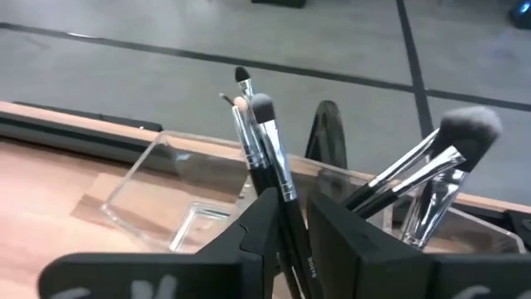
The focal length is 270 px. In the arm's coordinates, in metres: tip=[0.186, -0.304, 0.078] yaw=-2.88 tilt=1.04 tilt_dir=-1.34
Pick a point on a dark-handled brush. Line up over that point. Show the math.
Dark-handled brush: pixel (271, 169)
Going straight down, the gripper lands at: (289, 205)
Gap right in the picture ~ -0.008 m
Gap up in the picture ~ 0.016 m
Picture right, in the arm's axes = (cos(yaw), sin(yaw)) = (cos(-2.88), sin(-2.88)) = (-0.966, -0.259)
Picture up, in the arm's axes = (-sin(yaw), cos(yaw)) = (0.259, -0.966)
Move = gap right * picture right + gap up * picture up = -0.008 * (-0.966, -0.259) + 0.016 * (0.259, -0.966) = (0.012, -0.013) m
Target = tip + move = (0.186, -0.304) + (0.012, -0.013) = (0.198, -0.317) m
Distance to move = sqrt(0.012**2 + (-0.013)**2) = 0.018 m
Lined up before the move (within 0.02 m)? 0.018 < 0.02, so yes
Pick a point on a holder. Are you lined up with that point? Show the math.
Holder: pixel (170, 210)
Going straight down, the gripper lands at: (289, 205)
Gap right in the picture ~ -0.078 m
Gap up in the picture ~ 0.040 m
Picture right, in the arm's axes = (cos(yaw), sin(yaw)) = (cos(-2.88), sin(-2.88)) = (-0.966, -0.259)
Picture up, in the arm's axes = (-sin(yaw), cos(yaw)) = (0.259, -0.966)
Move = gap right * picture right + gap up * picture up = -0.078 * (-0.966, -0.259) + 0.040 * (0.259, -0.966) = (0.086, -0.018) m
Target = tip + move = (0.186, -0.304) + (0.086, -0.018) = (0.272, -0.322) m
Distance to move = sqrt(0.086**2 + (-0.018)**2) = 0.088 m
Lined up (within 0.02 m)? 0.088 >= 0.02, so no
